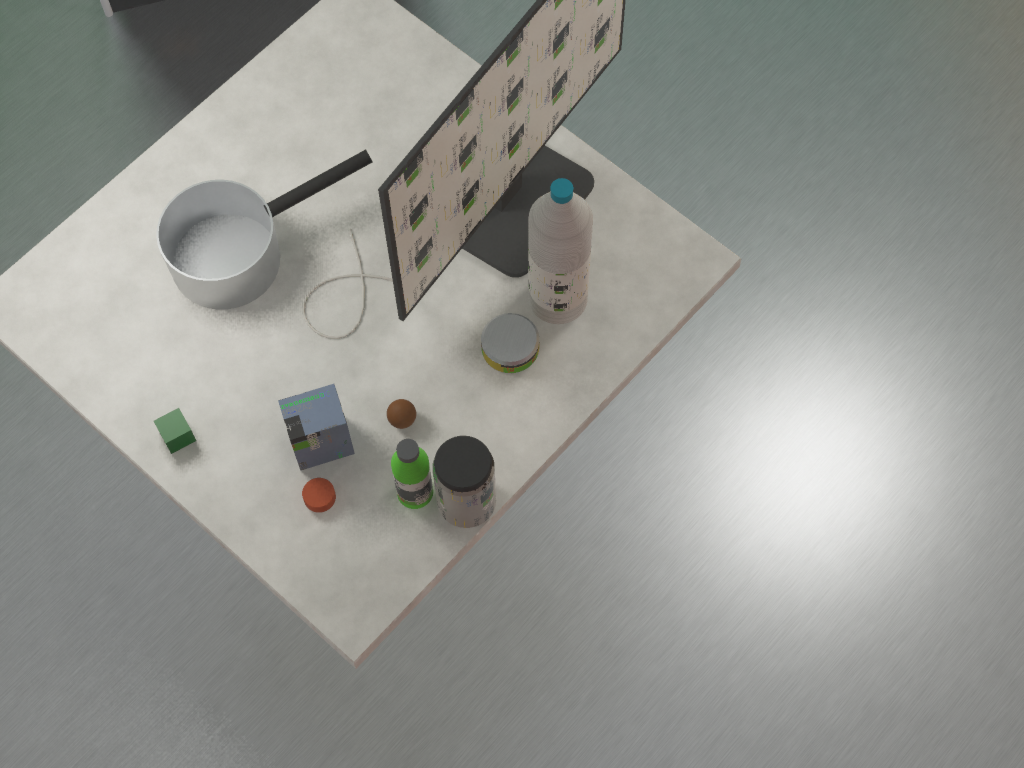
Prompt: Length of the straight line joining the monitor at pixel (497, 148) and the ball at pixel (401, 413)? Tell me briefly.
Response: Straight line: 0.4 m.

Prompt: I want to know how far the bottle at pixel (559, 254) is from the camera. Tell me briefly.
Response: Approximately 2.2 m.

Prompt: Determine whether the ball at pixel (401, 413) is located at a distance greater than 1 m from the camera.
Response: Yes

